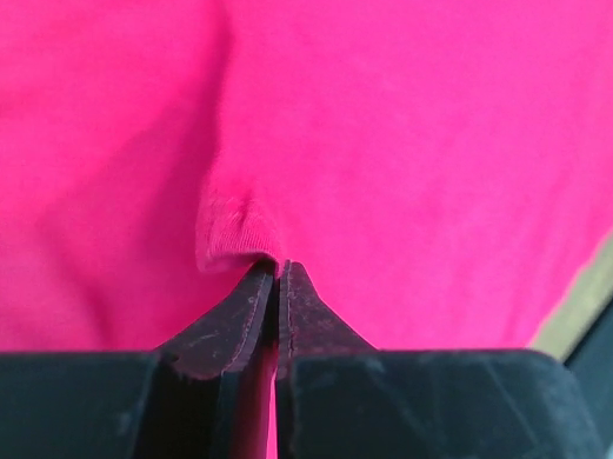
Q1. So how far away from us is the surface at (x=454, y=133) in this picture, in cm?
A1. 25.4

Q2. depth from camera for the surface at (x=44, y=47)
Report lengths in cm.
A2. 15.1

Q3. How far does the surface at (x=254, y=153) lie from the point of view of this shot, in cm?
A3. 19.8

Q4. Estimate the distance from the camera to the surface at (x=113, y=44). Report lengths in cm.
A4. 16.0

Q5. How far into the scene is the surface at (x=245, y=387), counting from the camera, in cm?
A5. 6.6

